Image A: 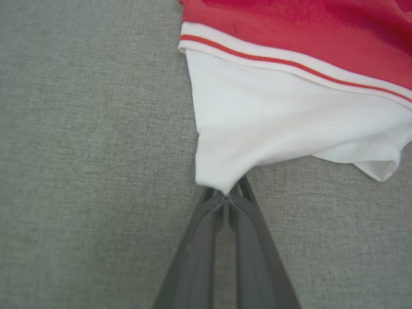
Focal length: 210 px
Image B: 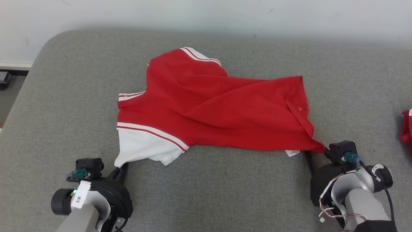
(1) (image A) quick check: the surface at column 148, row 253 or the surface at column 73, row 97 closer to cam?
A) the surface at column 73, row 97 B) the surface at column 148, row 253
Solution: B
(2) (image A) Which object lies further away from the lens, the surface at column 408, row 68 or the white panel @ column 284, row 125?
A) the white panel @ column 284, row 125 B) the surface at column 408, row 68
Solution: B
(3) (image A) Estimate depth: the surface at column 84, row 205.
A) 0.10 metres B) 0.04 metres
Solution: A
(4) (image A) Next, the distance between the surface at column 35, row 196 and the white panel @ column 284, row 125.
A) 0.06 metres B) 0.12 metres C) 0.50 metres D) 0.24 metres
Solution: B
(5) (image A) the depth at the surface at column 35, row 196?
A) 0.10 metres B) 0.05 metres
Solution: A
